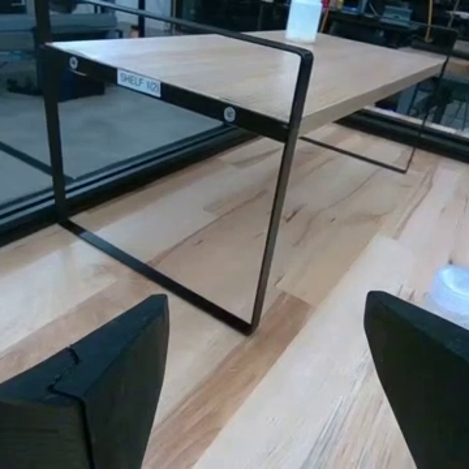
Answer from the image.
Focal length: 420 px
In the gripper's forward direction, the gap from the tips to the translucent bottle at pixel column 460, row 288 measures 14 centimeters.
Laterally, the translucent bottle at pixel column 460, row 288 lies away from the gripper tips by 14 centimeters right.
